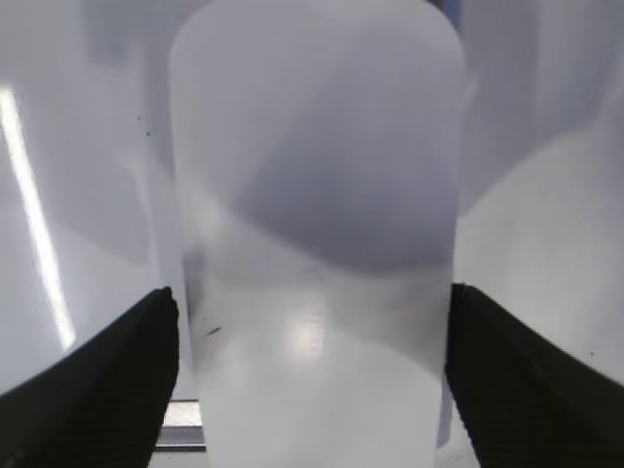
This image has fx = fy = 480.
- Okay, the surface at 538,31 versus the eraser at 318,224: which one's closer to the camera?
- the eraser at 318,224
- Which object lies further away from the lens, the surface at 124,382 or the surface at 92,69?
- the surface at 92,69
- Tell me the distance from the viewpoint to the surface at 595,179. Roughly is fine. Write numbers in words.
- fourteen centimetres
